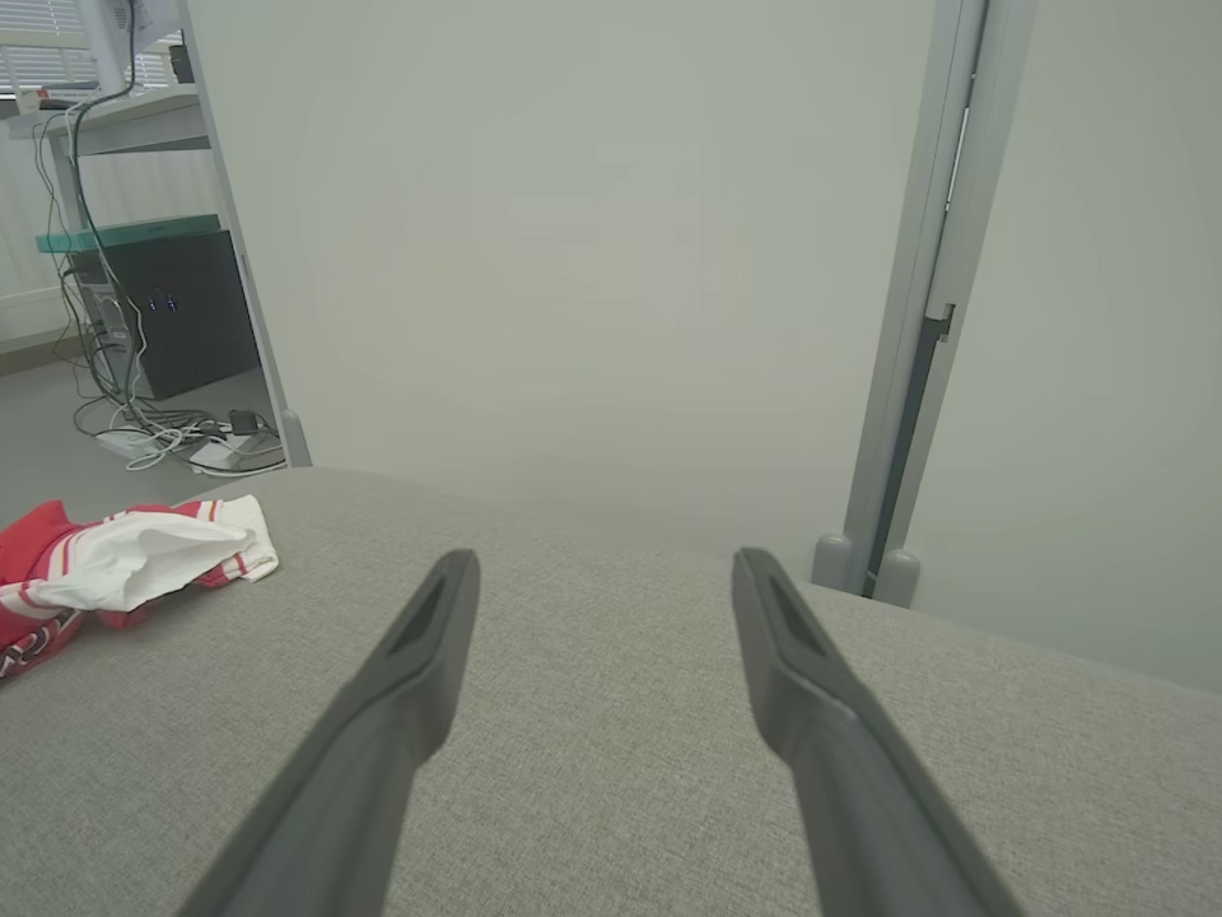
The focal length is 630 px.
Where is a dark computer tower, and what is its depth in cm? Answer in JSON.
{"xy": [178, 269], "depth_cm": 198.7}
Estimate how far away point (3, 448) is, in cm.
176.1
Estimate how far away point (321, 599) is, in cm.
41.0
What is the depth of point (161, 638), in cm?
38.0
